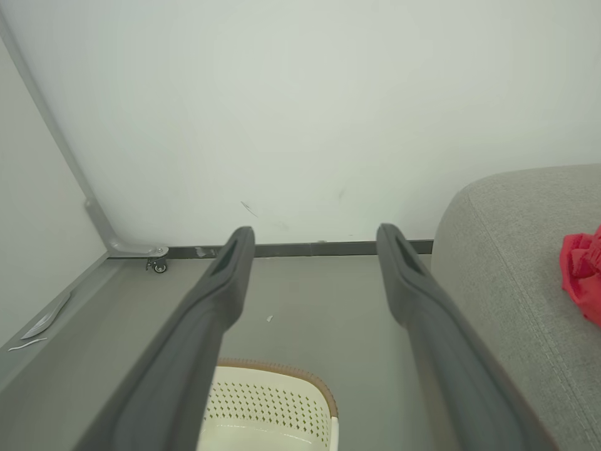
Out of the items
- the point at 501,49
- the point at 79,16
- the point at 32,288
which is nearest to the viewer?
the point at 501,49

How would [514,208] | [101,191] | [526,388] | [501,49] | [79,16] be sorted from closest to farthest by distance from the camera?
[526,388], [514,208], [501,49], [79,16], [101,191]

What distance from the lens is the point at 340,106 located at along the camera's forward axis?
0.651 metres

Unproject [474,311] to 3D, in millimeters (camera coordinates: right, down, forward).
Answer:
(191, 95, 340)

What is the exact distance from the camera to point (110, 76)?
701 millimetres

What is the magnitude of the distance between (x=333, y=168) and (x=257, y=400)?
501mm

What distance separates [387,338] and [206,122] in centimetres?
62.4

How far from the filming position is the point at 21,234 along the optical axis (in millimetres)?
710

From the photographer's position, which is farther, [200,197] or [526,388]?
[200,197]

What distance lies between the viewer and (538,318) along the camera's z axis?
10.18 inches

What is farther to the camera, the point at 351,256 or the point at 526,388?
the point at 351,256

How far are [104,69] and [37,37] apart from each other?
0.173 m

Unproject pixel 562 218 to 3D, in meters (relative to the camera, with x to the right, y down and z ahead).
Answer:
(0.274, -0.007, 0.320)

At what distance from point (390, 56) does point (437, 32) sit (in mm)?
88

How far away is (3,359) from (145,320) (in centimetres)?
30.7

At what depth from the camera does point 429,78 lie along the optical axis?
592 mm

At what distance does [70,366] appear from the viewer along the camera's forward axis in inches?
27.46

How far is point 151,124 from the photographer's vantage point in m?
0.751

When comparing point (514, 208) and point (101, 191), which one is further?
point (101, 191)

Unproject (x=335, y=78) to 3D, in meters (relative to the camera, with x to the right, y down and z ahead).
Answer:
(0.070, -0.297, 0.623)

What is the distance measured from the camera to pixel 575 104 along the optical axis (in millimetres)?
568

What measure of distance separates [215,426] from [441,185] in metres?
0.667

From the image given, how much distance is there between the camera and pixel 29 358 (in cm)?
72.8
